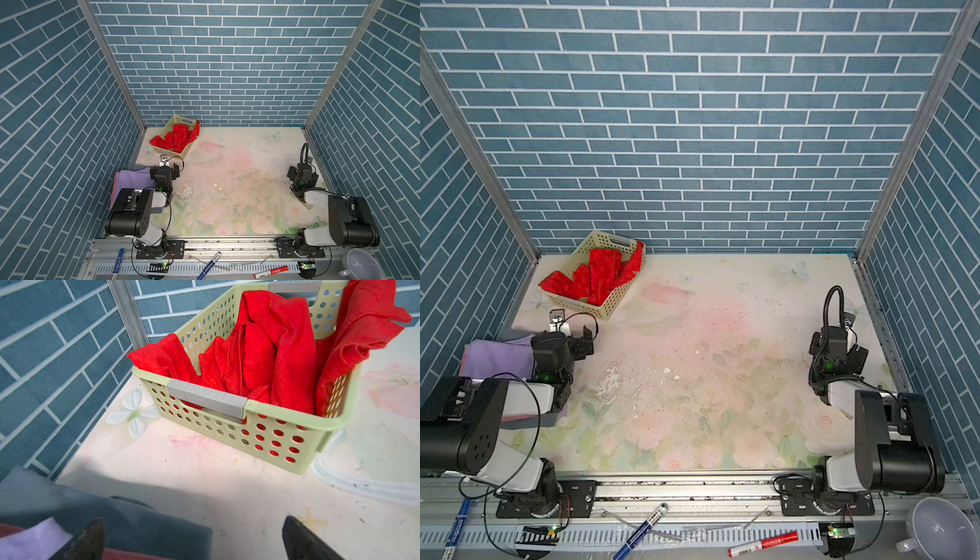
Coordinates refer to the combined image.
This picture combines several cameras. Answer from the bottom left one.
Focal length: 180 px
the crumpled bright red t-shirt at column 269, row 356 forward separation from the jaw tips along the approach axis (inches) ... 7.1
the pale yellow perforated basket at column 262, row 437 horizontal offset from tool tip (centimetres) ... 6.7 to the right
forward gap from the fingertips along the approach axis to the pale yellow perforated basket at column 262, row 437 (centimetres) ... 8.3
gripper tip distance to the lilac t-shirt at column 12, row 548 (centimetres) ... 12.2
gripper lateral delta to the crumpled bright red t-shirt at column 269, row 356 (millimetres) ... 103 to the right
